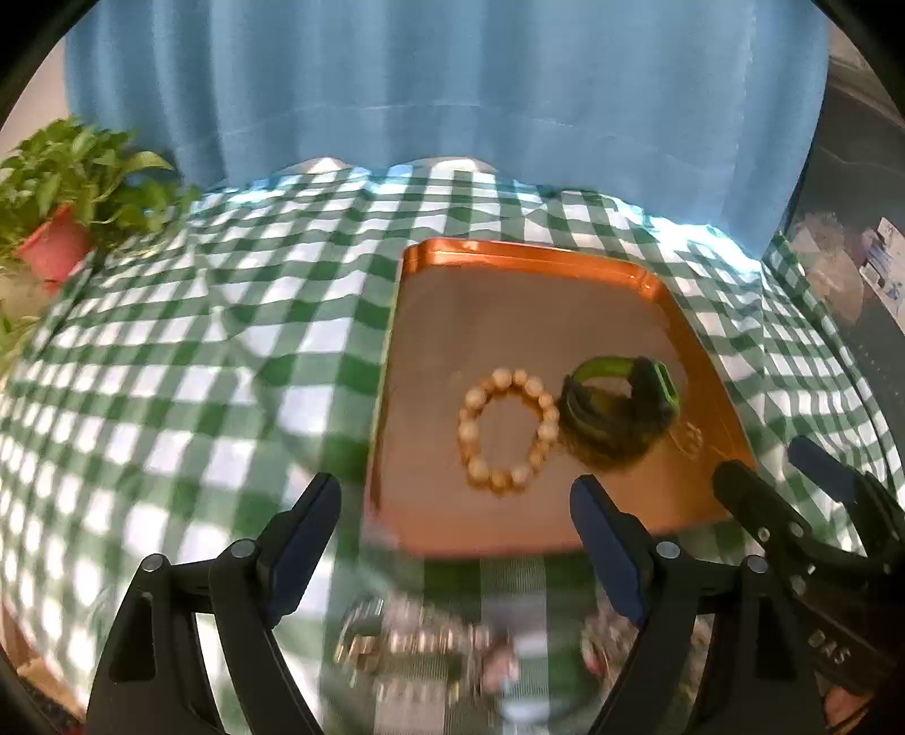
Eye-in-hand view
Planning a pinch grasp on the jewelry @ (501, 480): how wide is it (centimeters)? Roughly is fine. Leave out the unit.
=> 6
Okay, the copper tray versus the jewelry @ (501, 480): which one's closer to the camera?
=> jewelry
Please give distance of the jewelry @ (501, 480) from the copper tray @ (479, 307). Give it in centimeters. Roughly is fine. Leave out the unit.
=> 14
